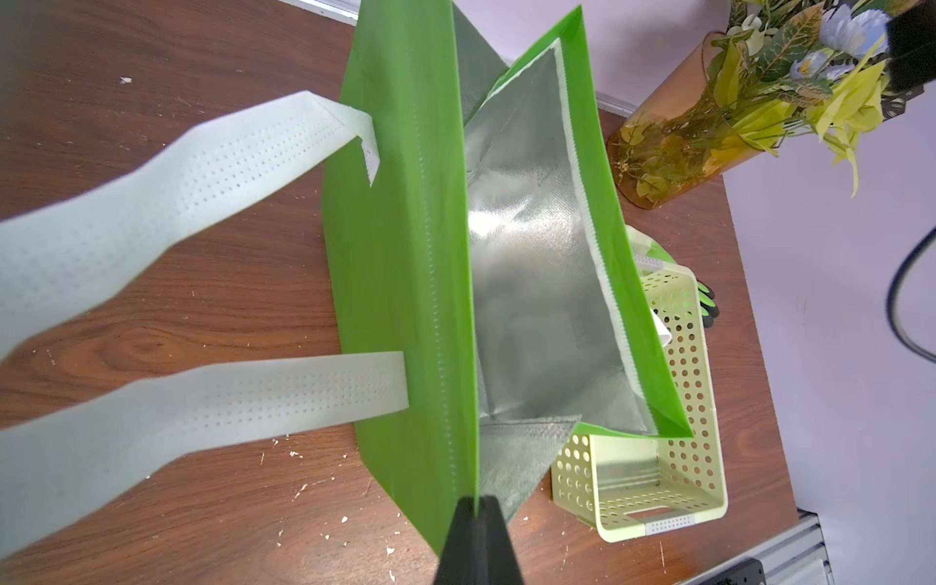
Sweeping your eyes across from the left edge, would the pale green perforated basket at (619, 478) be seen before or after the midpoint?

after

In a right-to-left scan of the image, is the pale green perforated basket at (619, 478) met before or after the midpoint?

before

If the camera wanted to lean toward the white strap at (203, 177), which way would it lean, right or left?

left

